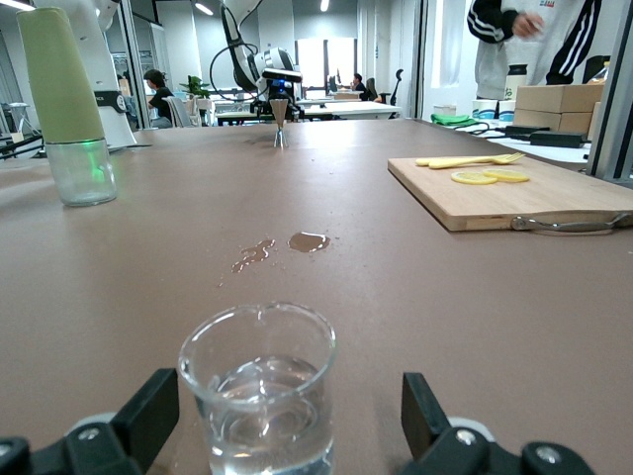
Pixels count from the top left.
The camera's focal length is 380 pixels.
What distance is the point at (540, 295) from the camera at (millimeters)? approximately 258 mm
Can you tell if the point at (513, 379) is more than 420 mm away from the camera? nope
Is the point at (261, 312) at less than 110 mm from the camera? nope
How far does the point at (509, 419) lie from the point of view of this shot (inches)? approximately 6.4 in
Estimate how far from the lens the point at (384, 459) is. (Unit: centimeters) approximately 14.7 cm
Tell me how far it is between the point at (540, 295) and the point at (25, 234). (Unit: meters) approximately 0.497 m
